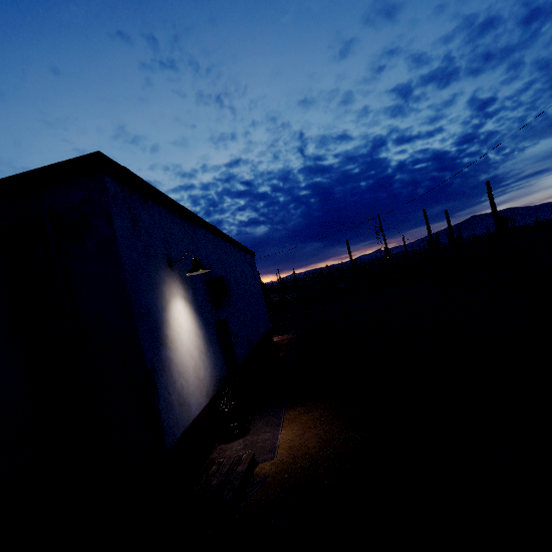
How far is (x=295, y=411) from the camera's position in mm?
6858

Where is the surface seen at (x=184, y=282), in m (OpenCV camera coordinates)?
(-1.90, 0.14, 6.65)

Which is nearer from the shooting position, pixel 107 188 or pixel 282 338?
pixel 107 188

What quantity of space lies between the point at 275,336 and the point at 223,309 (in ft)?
36.5

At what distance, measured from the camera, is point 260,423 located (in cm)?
666

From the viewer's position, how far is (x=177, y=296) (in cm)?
611

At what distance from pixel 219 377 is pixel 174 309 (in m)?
2.35

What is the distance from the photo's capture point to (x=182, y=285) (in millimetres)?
6498

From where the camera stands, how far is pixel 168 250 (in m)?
6.24

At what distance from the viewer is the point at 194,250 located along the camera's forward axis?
7.82 meters

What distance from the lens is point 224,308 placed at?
9.21 meters

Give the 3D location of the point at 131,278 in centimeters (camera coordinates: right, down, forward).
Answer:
(-209, 4, 468)

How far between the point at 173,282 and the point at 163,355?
158 cm

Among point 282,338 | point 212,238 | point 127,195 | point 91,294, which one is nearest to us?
point 91,294

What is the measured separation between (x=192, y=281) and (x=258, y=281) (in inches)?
404

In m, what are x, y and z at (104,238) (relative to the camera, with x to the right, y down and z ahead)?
(-2.40, -0.53, 4.56)

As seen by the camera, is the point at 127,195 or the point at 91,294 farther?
the point at 127,195

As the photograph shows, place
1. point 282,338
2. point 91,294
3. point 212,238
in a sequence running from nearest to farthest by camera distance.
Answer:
point 91,294 < point 212,238 < point 282,338

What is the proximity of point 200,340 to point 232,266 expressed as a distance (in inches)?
207

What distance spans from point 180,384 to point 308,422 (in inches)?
104

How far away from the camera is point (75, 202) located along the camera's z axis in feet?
15.1

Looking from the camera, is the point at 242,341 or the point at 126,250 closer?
the point at 126,250

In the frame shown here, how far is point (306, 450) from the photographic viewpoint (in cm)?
512
